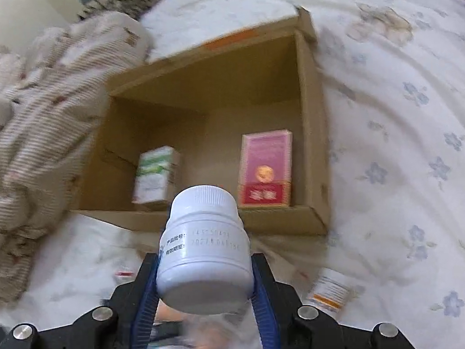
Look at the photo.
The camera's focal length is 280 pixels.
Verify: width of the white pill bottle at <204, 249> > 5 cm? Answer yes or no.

No

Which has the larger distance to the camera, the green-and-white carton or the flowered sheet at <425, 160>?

The green-and-white carton

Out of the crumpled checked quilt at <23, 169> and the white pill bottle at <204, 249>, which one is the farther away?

The crumpled checked quilt

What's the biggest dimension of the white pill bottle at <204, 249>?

Approx. 5.9 cm

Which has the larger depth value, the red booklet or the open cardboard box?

The red booklet

